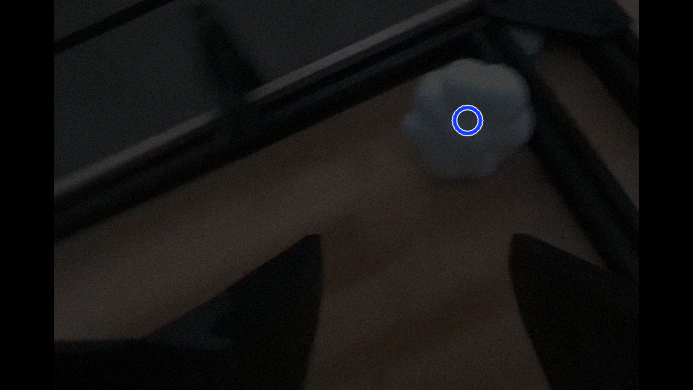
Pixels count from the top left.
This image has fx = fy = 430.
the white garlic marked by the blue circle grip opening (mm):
59
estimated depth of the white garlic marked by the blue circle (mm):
194
